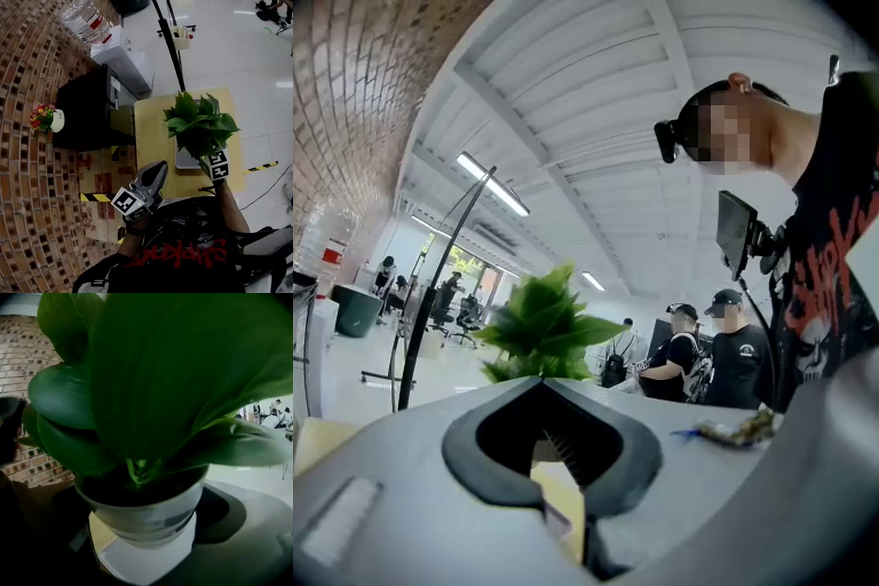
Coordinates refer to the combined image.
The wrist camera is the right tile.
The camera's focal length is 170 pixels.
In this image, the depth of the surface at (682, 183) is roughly 1.6 metres.
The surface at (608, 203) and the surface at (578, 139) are 1.0 metres apart.
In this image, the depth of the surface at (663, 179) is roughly 1.7 metres.
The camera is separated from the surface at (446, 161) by 1.8 metres.
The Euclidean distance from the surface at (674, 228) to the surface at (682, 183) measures 0.8 metres.
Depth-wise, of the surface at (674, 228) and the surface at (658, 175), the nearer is the surface at (658, 175).
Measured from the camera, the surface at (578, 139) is 1.4 metres away.
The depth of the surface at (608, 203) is 2.3 metres.
